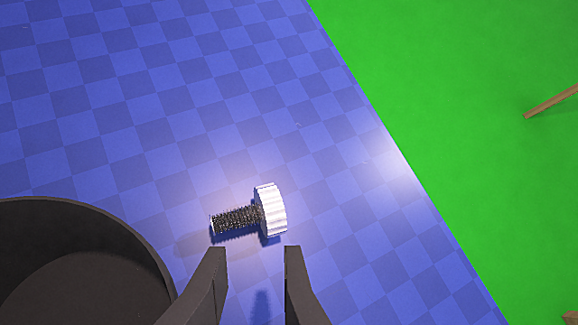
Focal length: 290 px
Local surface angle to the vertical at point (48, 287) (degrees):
90°
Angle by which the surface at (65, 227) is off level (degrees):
79°
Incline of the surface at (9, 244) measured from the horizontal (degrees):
79°
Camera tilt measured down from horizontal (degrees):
66°
